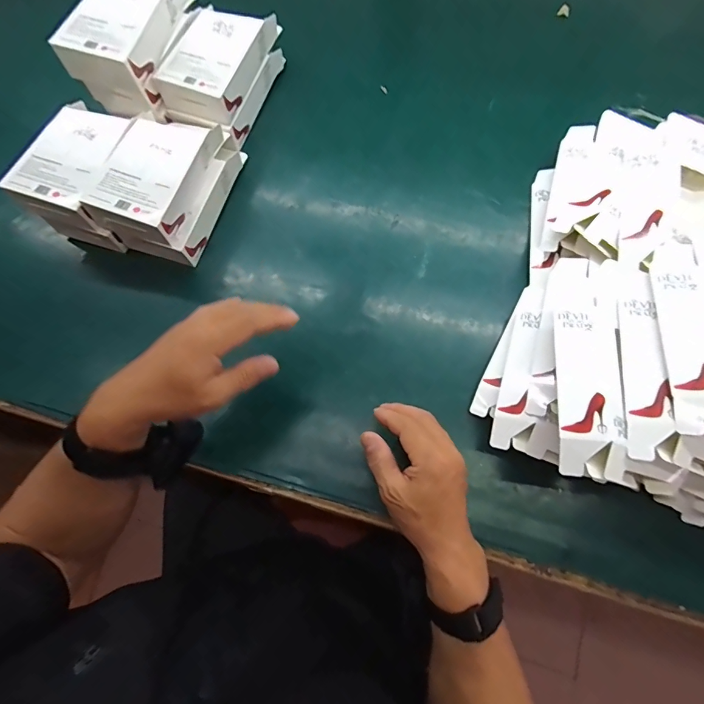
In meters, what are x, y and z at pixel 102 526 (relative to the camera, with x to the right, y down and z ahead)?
(-0.232, 0.164, 0.363)

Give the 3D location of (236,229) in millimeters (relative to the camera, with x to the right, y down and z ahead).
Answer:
(-159, -169, 553)

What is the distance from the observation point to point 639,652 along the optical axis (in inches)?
50.59

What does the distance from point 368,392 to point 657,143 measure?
1.422ft

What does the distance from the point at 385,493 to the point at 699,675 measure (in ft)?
5.245

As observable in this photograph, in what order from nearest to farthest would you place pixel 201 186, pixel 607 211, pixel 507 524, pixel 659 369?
pixel 659 369, pixel 507 524, pixel 607 211, pixel 201 186

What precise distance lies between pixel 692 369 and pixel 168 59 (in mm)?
682

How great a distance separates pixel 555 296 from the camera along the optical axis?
42.3 cm

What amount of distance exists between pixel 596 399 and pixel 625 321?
9.4 cm

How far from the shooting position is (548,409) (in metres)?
0.371

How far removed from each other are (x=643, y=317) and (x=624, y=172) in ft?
0.638

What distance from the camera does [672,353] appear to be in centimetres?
33.3

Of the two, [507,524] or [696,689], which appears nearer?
[507,524]

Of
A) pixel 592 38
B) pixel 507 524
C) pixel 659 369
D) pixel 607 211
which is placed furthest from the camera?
pixel 592 38

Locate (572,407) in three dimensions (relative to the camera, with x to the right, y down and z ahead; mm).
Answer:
(195, 50, 333)

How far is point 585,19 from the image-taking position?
2.015 ft

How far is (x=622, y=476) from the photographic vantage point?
31.2 cm

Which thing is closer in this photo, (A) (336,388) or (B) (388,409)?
(B) (388,409)

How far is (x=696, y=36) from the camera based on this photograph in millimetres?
586

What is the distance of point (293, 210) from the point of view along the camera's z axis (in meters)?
0.539

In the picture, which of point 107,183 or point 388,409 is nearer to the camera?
point 388,409

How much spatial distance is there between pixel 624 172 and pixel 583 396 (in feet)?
0.947

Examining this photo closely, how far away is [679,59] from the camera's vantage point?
60.3 centimetres
